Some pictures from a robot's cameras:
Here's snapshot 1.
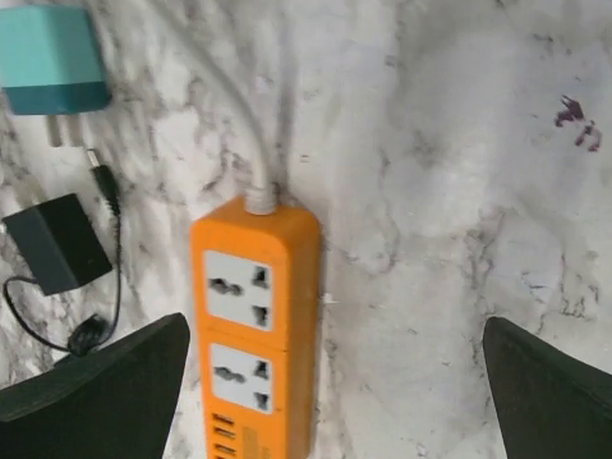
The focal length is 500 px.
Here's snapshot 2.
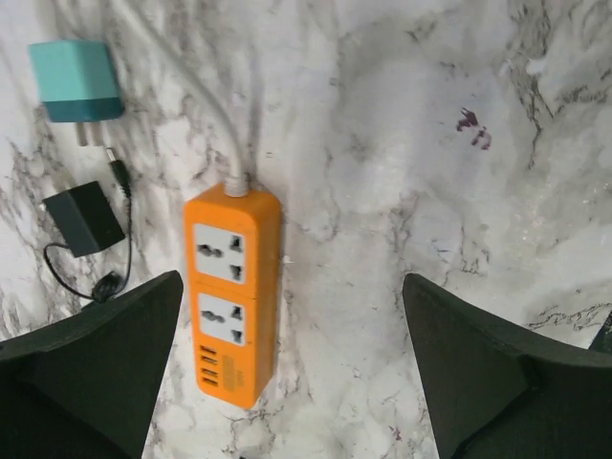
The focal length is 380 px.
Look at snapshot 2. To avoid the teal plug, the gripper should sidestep right.
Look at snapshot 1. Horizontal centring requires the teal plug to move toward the right.
